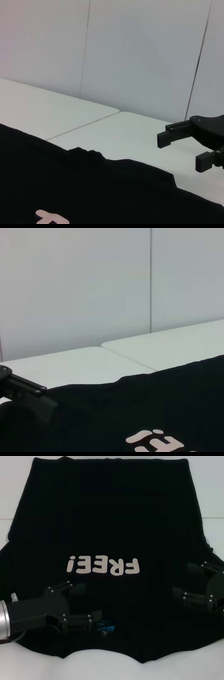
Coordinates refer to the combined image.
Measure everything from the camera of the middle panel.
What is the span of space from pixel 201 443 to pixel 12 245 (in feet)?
1.85

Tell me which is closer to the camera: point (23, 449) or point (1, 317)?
point (23, 449)

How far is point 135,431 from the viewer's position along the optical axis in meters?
0.46

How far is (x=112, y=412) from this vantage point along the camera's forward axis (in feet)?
1.70

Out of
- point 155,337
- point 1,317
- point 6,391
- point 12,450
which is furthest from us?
point 155,337

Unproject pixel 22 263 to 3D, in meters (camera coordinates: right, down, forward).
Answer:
(-0.189, -0.162, 0.794)

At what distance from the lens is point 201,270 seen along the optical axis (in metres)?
1.01

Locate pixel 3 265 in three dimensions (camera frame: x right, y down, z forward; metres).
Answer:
(-0.224, -0.153, 0.779)

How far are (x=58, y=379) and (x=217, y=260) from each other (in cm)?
61.2

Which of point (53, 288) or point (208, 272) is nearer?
point (53, 288)

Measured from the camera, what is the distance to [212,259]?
1023 mm

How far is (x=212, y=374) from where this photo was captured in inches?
25.86

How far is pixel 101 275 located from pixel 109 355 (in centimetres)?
20.9

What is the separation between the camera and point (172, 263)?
0.96 m

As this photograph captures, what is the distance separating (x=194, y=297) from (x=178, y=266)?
0.11 metres

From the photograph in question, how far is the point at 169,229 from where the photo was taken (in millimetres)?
935

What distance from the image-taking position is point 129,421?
0.49 metres

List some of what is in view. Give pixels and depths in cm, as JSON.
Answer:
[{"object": "shirt", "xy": [204, 399], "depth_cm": 55.4}]
